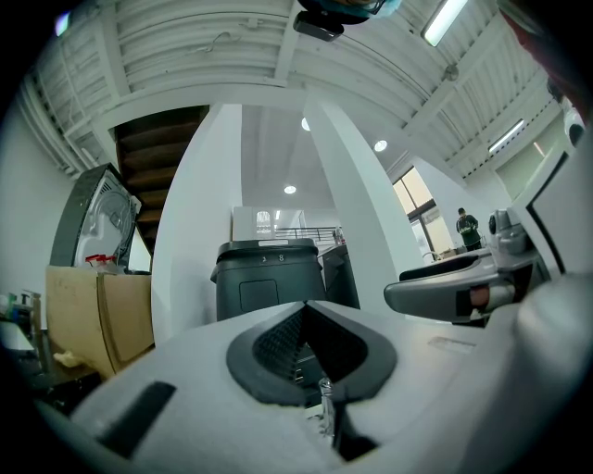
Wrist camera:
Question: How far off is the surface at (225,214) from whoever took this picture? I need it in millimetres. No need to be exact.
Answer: 1378 millimeters

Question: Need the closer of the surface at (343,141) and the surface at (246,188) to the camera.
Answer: the surface at (343,141)

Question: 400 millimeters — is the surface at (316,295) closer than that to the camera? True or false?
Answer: false

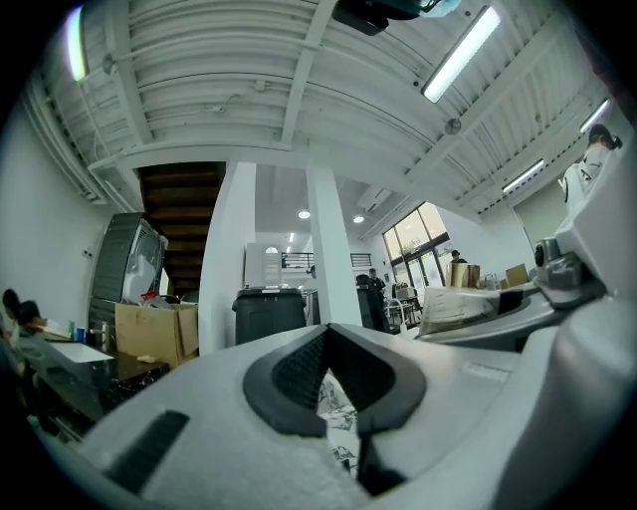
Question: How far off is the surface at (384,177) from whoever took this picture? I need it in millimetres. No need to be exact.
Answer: 1871 millimeters

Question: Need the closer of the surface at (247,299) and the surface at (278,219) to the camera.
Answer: the surface at (247,299)

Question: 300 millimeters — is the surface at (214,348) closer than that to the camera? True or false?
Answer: false

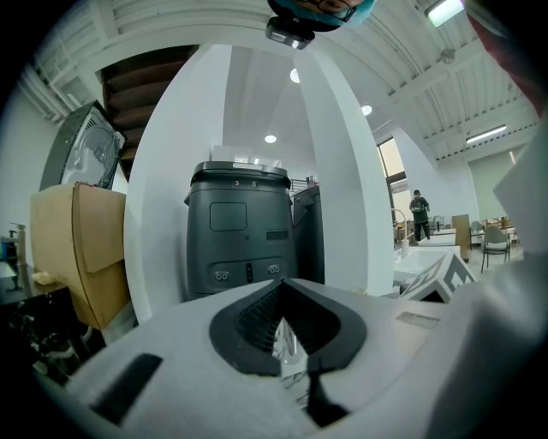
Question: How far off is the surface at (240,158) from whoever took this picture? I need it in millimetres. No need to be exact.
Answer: 1608 millimeters

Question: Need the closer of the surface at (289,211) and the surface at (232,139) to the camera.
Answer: the surface at (289,211)

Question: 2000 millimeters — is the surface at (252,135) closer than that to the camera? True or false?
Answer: false

